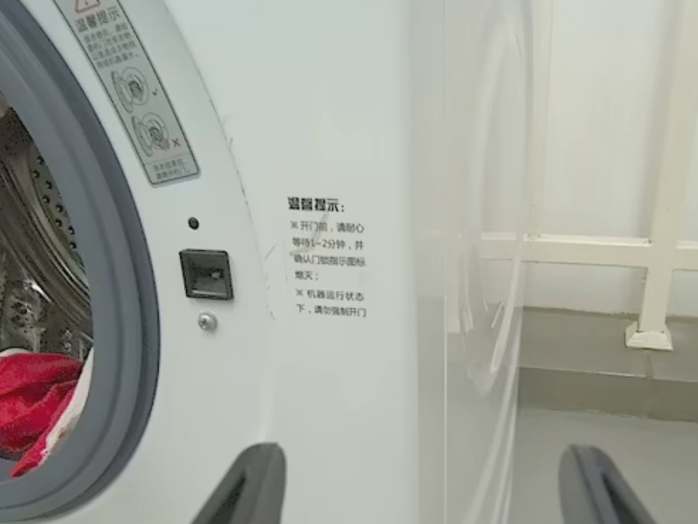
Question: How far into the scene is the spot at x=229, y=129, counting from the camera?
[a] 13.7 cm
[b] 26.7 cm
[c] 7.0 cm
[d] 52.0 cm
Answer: [b] 26.7 cm

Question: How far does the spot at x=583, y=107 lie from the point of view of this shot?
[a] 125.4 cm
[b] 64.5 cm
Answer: [a] 125.4 cm

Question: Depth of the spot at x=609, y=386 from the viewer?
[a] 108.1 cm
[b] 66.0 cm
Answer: [a] 108.1 cm

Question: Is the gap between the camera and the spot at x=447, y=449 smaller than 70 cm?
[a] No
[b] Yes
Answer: [b] Yes

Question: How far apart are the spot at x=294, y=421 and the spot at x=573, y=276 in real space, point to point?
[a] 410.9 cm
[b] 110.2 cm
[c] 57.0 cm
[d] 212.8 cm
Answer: [b] 110.2 cm

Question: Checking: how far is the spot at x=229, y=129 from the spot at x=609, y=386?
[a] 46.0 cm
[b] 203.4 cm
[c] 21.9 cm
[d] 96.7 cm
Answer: [d] 96.7 cm

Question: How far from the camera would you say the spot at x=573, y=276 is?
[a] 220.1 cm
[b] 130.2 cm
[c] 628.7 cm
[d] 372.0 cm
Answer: [b] 130.2 cm

